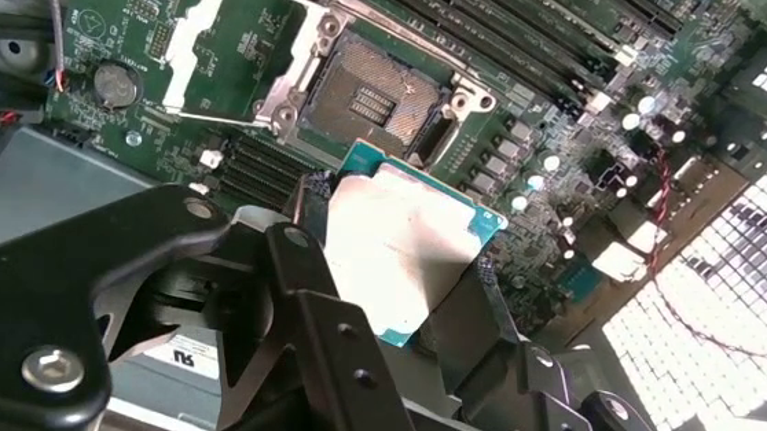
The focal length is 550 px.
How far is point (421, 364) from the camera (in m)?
0.298
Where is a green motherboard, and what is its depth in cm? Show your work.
Location: (531, 77)
Endpoints: (84, 140), (701, 140)
Size in the image = 701 − 84 = 617 px
True size ≈ 31.1 cm
Depth = focal length × true size ÷ size in the image = 550 × 31.1 ÷ 617 = 27.7 cm
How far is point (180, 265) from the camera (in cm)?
10.0
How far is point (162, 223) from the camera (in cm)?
9.5
